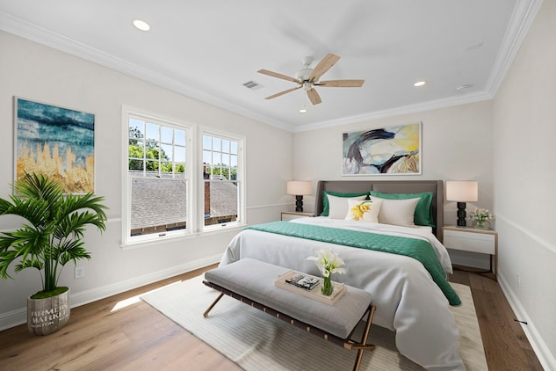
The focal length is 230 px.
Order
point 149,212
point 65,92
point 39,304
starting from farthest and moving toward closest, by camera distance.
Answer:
point 149,212 → point 65,92 → point 39,304

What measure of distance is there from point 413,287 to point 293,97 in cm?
302

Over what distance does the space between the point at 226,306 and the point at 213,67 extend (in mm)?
2729

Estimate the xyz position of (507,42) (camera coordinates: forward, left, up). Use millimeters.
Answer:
(2263, -2215, 1379)

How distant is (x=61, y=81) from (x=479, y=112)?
5406 mm

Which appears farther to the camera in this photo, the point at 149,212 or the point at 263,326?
the point at 149,212

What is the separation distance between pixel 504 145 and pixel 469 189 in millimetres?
724

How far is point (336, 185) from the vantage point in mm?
4779

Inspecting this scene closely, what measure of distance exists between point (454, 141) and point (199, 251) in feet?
14.4

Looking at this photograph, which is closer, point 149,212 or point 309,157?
point 149,212

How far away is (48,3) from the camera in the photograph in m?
1.88

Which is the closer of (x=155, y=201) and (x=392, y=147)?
(x=155, y=201)

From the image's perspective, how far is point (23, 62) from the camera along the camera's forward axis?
216cm

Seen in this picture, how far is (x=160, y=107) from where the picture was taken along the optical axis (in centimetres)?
315

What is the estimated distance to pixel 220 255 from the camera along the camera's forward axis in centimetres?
390

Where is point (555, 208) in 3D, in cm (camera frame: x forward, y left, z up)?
(154, -182, -15)

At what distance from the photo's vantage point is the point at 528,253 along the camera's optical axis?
2044 mm

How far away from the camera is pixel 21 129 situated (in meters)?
2.15

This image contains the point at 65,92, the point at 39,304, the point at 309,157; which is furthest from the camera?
the point at 309,157

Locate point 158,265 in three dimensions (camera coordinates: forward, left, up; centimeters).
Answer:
(313, 159, -107)

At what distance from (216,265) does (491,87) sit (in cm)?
478

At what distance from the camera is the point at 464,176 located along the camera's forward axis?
3686mm

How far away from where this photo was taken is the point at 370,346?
153 centimetres
